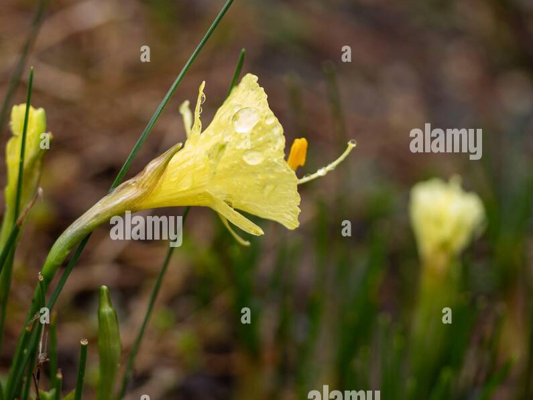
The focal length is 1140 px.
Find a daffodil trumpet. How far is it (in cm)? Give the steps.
Location: (212, 172)
Opposite edges: (47, 256), (352, 141)
Apparent size = √((352 - 47)² + (256 - 141)²) = 326 px
Actual size ≈ 4.8 cm
Distance from the camera = focal length · actual size / apparent size = 1140 · 4.8 / 326 = 16.8 cm
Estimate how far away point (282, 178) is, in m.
0.166
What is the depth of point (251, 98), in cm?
16.6
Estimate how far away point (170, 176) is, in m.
0.170
